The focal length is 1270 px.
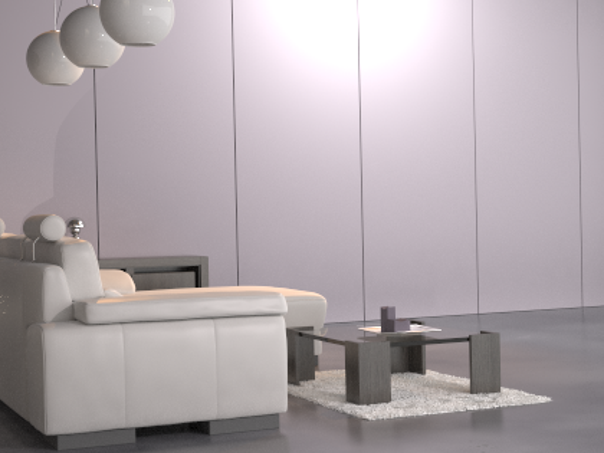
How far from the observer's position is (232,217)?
9.38 m

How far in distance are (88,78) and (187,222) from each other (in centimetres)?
121

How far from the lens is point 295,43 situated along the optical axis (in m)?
9.55

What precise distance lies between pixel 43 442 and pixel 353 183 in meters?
5.12

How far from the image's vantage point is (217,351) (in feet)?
16.1

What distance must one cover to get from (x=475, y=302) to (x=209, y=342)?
5496mm

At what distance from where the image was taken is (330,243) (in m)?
9.66

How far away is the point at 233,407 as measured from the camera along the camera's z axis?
4941 millimetres

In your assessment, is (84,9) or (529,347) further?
(529,347)

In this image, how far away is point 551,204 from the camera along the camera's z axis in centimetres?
1037

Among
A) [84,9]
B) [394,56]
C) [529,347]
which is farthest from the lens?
[394,56]

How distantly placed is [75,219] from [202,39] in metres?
1.63

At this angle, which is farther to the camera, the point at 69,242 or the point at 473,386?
the point at 473,386

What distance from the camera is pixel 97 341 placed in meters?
4.75

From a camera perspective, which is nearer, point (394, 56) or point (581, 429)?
point (581, 429)

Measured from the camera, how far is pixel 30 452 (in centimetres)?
473

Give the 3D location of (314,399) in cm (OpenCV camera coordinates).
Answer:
(6, 77, 571)

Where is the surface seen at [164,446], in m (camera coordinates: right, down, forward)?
(-0.50, 0.80, 4.74)

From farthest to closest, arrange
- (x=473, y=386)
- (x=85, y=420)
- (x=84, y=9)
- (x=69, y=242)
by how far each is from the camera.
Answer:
1. (x=84, y=9)
2. (x=473, y=386)
3. (x=69, y=242)
4. (x=85, y=420)

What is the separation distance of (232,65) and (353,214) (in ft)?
4.74

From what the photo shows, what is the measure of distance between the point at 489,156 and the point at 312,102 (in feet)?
5.14

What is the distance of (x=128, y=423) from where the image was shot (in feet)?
15.8

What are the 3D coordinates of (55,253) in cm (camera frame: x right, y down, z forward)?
(-95, 11, 508)
